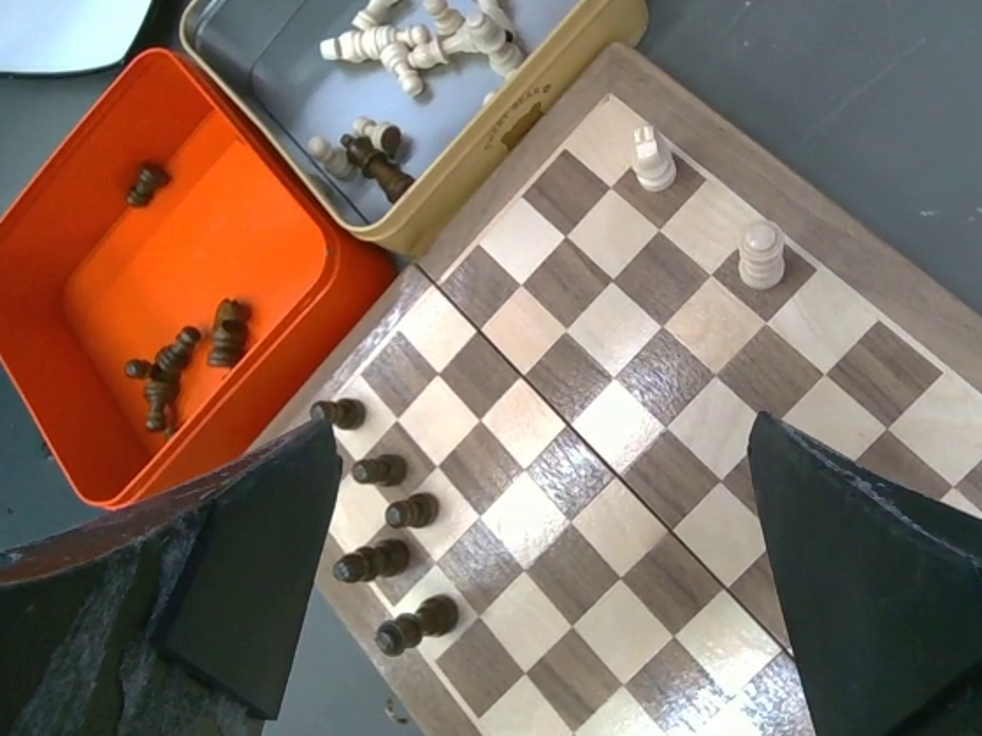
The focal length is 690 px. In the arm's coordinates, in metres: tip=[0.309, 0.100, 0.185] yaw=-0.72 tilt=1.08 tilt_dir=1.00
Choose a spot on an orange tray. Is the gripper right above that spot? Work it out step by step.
Orange tray: at (108, 276)
Where the gripper would land: (644, 454)
Error right in the image ≈ -0.336 m
Error up in the image ≈ 0.111 m
Image right, in the arm's axes = (cos(yaw), sin(yaw)) = (cos(-0.72), sin(-0.72)) = (0.752, -0.659)
Image up, in the arm's axes = (-sin(yaw), cos(yaw)) = (0.659, 0.752)
Move = error right × image right + error up × image up = -0.336 × (0.752, -0.659) + 0.111 × (0.659, 0.752) = (-0.180, 0.305) m
New position = tip + move = (0.309, 0.100) + (-0.180, 0.305) = (0.129, 0.405) m
Distance to move = √((-0.180)² + 0.305²) = 0.354 m
Lined up (within 0.02 m)? 0.354 ≥ 0.02, so no
